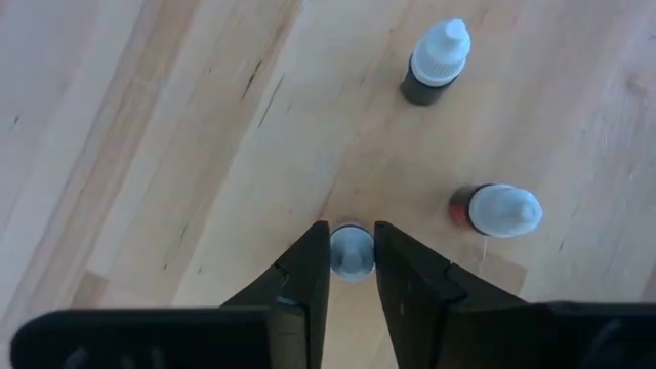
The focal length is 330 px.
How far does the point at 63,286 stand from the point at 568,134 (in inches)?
9.13

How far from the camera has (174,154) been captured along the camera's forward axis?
0.150 metres

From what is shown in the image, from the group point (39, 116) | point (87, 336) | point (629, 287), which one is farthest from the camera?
point (39, 116)

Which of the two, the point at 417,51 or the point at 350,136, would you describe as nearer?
the point at 417,51

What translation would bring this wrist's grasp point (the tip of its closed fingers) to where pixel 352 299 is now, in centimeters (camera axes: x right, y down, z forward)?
(0.0, 3.1, 3.2)

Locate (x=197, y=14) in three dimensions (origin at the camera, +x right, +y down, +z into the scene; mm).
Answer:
(-60, -77, 153)

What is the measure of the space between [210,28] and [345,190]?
9.6 cm

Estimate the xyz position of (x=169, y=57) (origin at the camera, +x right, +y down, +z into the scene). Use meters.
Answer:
(-0.072, -0.058, 0.153)

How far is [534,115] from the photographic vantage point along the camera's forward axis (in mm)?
140

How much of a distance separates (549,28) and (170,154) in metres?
0.174

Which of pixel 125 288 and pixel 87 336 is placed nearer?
pixel 87 336

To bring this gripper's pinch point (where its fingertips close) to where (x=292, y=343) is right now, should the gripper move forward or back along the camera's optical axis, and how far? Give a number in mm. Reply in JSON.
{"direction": "back", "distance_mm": 64}

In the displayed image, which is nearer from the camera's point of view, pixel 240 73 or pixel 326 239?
pixel 326 239

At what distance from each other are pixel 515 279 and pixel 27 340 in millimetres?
151

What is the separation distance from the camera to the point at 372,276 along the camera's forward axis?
0.464 ft

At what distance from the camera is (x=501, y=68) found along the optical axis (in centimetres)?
14.2

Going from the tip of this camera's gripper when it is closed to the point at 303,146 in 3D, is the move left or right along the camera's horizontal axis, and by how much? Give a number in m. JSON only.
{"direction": "left", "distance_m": 0.021}

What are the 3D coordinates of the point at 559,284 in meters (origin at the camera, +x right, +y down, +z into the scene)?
(0.095, 0.041, 0.136)

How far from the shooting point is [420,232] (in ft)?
0.462

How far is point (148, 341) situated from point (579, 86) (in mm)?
172

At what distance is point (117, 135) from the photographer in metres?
0.153

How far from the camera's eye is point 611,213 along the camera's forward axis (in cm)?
13.5

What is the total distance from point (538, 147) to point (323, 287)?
115 mm

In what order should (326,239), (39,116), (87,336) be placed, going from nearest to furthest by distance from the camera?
(87,336), (326,239), (39,116)

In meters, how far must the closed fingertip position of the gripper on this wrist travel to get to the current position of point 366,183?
0.039

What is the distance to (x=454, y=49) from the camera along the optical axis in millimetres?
103

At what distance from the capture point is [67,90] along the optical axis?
15.5cm
